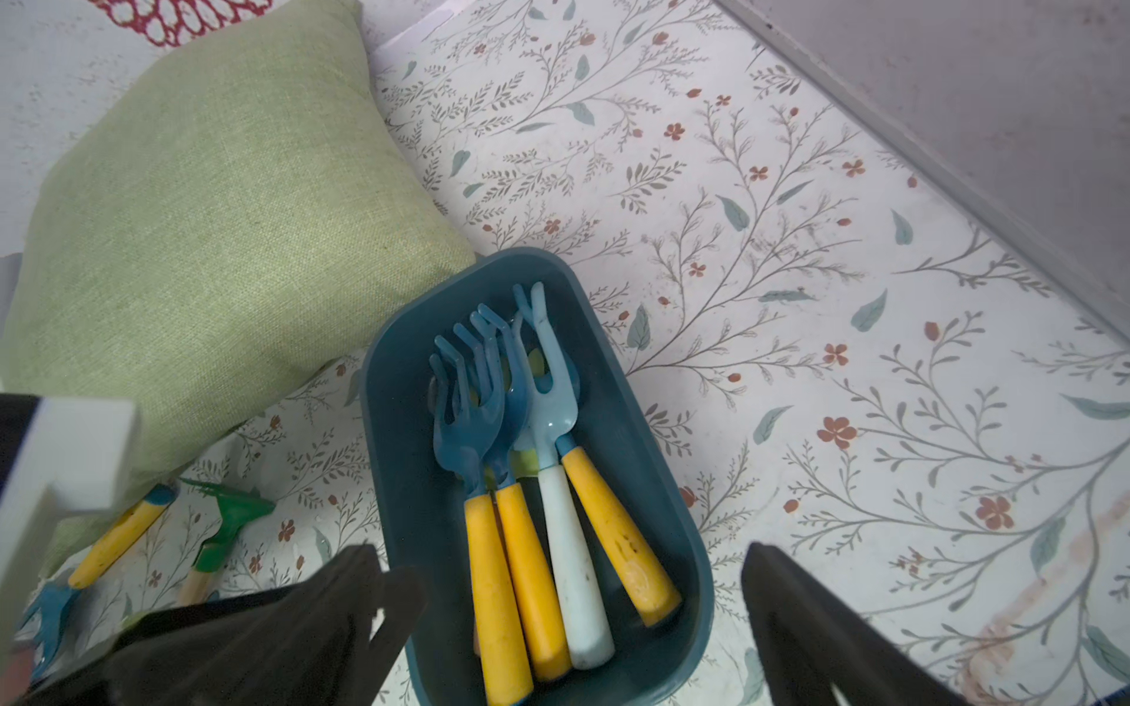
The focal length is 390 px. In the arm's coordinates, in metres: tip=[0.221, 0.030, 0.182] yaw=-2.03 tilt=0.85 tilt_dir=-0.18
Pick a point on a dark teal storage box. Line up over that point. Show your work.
Dark teal storage box: pixel (657, 658)
Going straight down, the gripper lands at: (640, 527)
Gap right in the picture ≈ 0.008 m
Gap up in the picture ≈ -0.056 m
Picture right, in the arm's axes = (cos(yaw), sin(yaw)) = (cos(-2.03), sin(-2.03)) = (-0.443, -0.896)
Picture up, in the arm's axes = (-sin(yaw), cos(yaw)) = (0.896, -0.443)
Move = gap right × picture right + gap up × picture up = 0.008 × (-0.443, -0.896) + (-0.056) × (0.896, -0.443) = (-0.054, 0.018) m
Goal = tip + move = (0.221, 0.030) + (-0.054, 0.018) = (0.167, 0.048) m
Length of the move = √((-0.054)² + 0.018²) = 0.057 m
Lined up before moving (within 0.02 m)? 0.057 ≥ 0.02, so no
